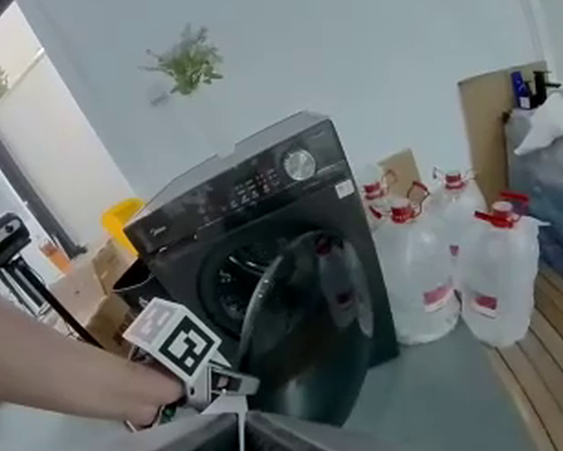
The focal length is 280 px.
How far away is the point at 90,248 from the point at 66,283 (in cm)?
42.6

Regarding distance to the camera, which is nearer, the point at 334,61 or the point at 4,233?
the point at 4,233

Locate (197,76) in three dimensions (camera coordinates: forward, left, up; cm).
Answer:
(72.1, 21.7, 41.7)

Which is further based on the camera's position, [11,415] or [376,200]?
[11,415]

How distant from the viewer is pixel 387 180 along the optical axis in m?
1.09

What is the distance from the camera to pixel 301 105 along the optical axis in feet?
4.12

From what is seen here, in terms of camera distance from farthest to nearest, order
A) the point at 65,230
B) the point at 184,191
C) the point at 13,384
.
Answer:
the point at 65,230
the point at 184,191
the point at 13,384

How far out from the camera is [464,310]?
934mm

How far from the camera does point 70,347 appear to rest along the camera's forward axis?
208mm

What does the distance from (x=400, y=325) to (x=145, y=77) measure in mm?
1481

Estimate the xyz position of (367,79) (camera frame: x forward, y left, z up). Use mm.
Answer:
(1225, -392, 660)

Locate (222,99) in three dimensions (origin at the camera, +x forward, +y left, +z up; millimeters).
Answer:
(1224, 249, 573)

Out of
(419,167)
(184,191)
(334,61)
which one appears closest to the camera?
(184,191)

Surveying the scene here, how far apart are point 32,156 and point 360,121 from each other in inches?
81.66

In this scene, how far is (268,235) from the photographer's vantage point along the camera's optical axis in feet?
2.21

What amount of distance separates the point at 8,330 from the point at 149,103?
1288 millimetres

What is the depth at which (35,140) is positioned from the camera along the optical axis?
1.48m

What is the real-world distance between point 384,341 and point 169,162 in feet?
4.01

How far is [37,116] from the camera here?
1.42 m

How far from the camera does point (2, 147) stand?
145.0 centimetres

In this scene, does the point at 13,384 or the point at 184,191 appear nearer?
the point at 13,384

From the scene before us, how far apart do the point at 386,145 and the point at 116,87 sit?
4.254ft

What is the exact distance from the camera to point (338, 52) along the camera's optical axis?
1175 mm
